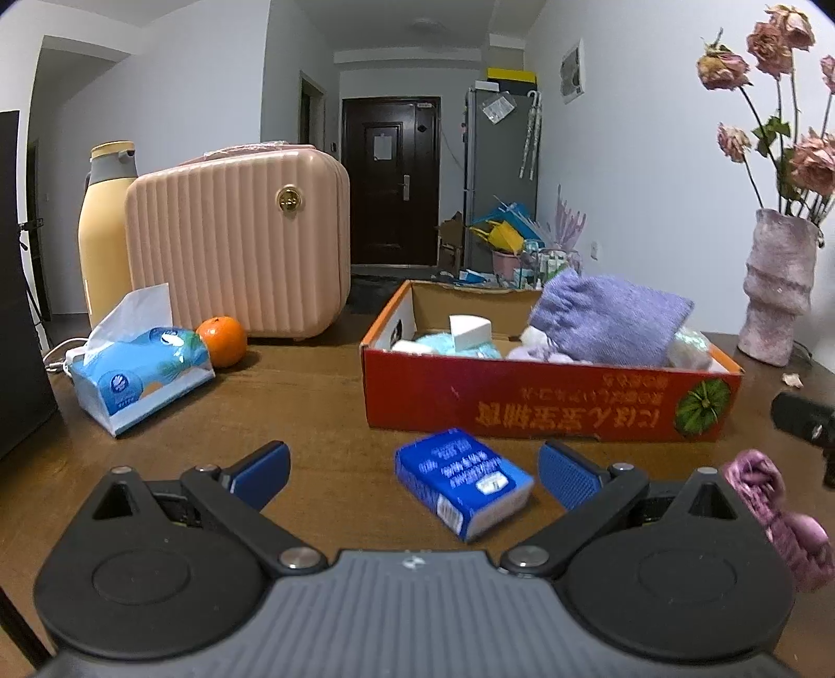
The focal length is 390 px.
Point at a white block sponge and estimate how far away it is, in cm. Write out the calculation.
Pixel: (470, 330)
Opposite edges: (470, 315), (472, 348)
Apparent size = √((472 − 470)² + (348 − 315)²) = 33 px
Physical size ≈ 3.3 cm
Depth = focal length × physical size / apparent size = 390 × 3.3 / 33 = 39.0 cm
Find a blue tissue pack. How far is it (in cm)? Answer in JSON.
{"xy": [456, 476], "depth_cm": 21.8}
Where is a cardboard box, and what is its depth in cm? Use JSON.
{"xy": [502, 399], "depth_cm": 28.1}
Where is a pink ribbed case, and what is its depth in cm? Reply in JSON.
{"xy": [210, 231], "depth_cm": 40.5}
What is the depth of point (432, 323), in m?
0.501
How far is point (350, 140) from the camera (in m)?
4.171
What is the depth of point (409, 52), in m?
3.500
